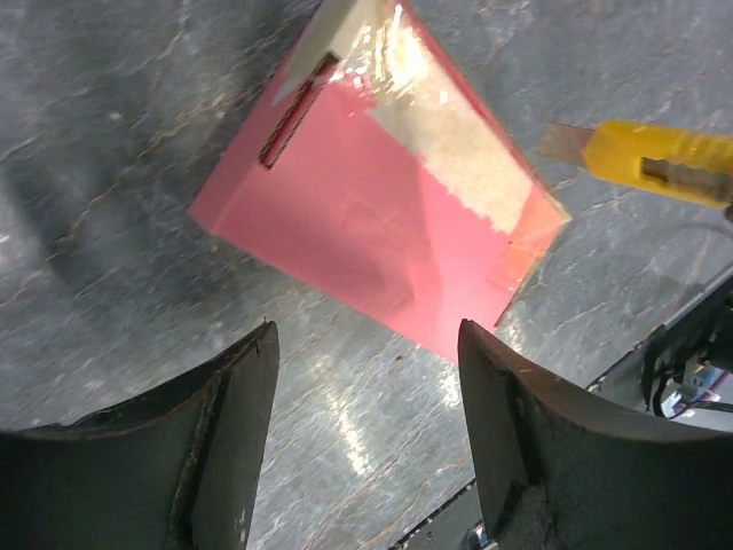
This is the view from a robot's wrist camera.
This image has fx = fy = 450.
If we only count the gripper's forward direction, how far is the yellow utility knife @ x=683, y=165 from the fingertips? Use a full sentence.
The yellow utility knife lies ahead of the gripper tips, along the gripper axis, by 1.7 centimetres.
Which side of the fingers is the yellow utility knife on, and how far over? Use a full sentence.
The arm's lateral step to align the jaws with the yellow utility knife is 8.5 centimetres to the right.
